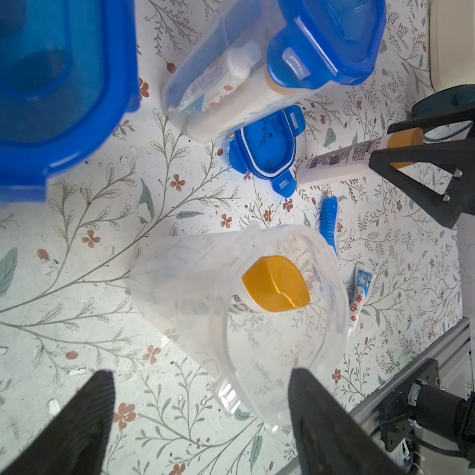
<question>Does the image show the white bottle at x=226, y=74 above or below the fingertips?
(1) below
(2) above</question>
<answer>2</answer>
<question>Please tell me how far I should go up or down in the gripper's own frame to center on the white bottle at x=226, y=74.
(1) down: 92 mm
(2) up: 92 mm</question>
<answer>2</answer>
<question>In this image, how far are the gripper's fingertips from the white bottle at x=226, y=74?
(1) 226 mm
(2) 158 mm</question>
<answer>2</answer>
